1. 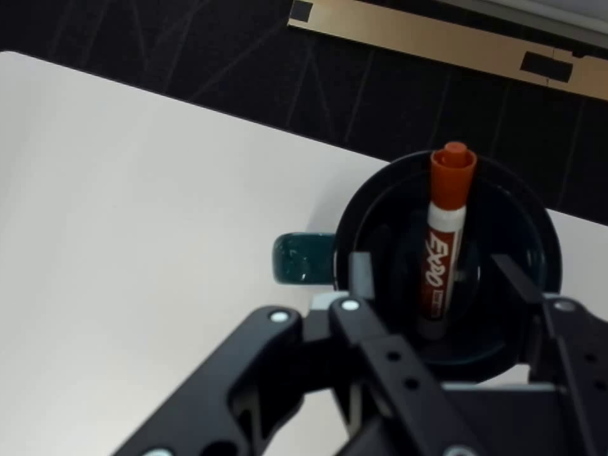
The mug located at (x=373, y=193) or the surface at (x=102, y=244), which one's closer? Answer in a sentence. It's the mug located at (x=373, y=193).
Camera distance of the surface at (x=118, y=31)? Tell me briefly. About 114.0 centimetres.
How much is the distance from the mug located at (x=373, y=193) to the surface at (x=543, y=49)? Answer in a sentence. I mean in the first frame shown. That's roughly 110.9 centimetres.
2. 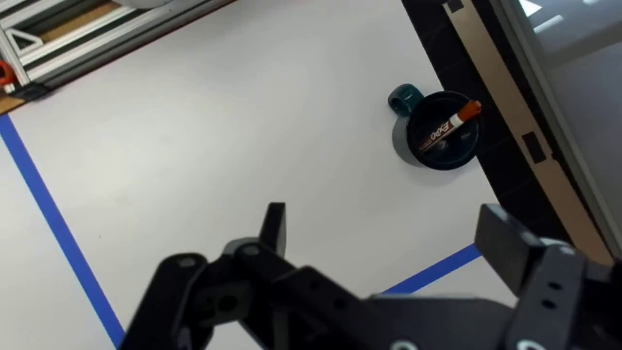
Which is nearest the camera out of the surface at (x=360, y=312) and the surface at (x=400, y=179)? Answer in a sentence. I'd say the surface at (x=360, y=312).
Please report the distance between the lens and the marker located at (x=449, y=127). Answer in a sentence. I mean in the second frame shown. That's 47.5 centimetres.
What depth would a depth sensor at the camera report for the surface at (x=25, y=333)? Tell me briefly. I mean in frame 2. Around 54.4 centimetres.
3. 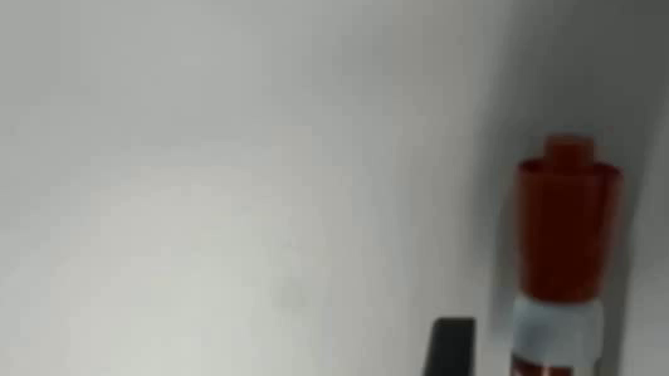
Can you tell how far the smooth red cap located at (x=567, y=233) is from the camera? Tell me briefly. About 15.9 centimetres.
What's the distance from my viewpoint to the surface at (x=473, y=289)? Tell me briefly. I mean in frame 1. 24.3 centimetres, roughly.
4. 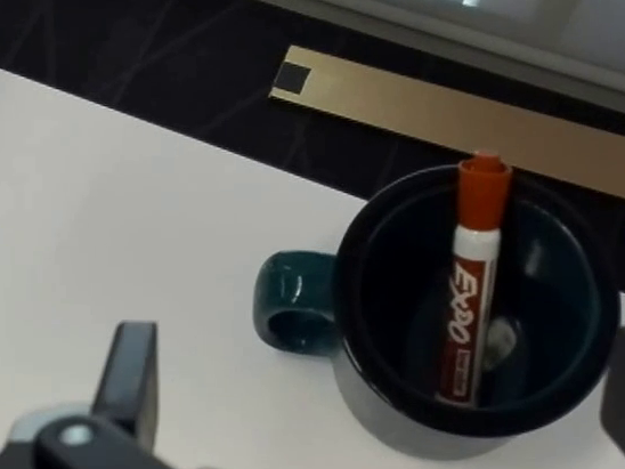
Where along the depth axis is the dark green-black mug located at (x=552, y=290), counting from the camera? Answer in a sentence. The dark green-black mug located at (x=552, y=290) sits about 33.3 centimetres away.
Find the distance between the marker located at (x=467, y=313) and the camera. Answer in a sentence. It's about 33.1 centimetres away.
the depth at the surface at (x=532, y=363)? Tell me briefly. Maybe 34.3 centimetres.
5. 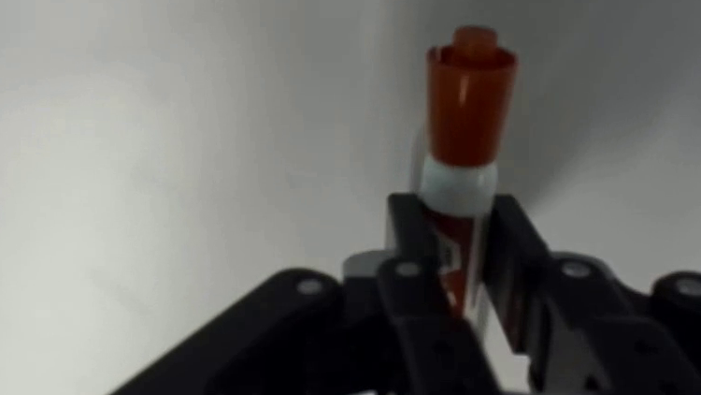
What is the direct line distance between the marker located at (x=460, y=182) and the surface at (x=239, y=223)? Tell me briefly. Close to 6.7 centimetres.
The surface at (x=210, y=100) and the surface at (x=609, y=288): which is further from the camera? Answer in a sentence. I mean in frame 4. The surface at (x=210, y=100) is further away.
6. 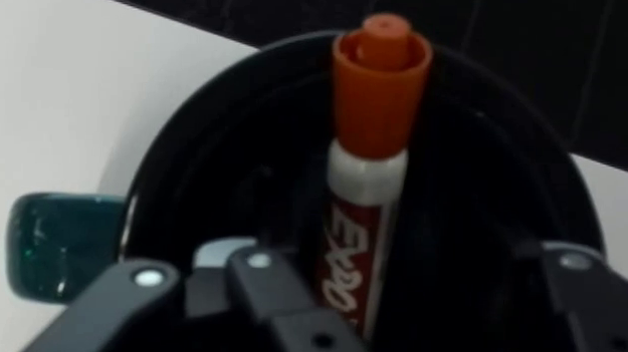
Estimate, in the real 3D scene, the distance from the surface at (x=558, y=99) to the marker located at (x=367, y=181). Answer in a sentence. It's about 97.6 centimetres.
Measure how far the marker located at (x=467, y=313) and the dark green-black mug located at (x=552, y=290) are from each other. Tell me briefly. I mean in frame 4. 3.3 centimetres
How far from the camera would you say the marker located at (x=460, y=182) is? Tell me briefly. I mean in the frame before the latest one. Roughly 15.5 centimetres from the viewpoint.
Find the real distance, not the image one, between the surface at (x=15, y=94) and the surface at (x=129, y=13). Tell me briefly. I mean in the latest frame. Close to 4.7 centimetres.
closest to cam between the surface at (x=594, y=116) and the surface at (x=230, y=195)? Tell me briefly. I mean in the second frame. Closer: the surface at (x=230, y=195)
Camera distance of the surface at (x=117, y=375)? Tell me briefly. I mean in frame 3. About 20.0 centimetres.
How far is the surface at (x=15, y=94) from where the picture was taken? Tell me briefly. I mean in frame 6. Roughly 23.4 centimetres.
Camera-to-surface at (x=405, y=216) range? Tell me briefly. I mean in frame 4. Somewhere near 33.0 centimetres.
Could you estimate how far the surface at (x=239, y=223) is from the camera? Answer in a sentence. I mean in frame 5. The camera is 19.2 centimetres from the surface at (x=239, y=223).
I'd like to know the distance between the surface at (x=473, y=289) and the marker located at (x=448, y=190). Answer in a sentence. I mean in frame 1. I get 7.4 centimetres.
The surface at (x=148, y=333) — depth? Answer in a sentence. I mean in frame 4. I'd say 14.6 centimetres.
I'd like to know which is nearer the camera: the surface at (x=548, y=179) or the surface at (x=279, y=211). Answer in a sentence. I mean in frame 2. Pretty sure it's the surface at (x=279, y=211).
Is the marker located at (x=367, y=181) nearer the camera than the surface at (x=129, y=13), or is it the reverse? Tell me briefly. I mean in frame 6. The marker located at (x=367, y=181), by the look of it.
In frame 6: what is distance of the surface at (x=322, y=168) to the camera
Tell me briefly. Around 17.4 centimetres.
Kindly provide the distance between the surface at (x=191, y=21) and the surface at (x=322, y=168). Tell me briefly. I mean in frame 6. About 87.4 centimetres.
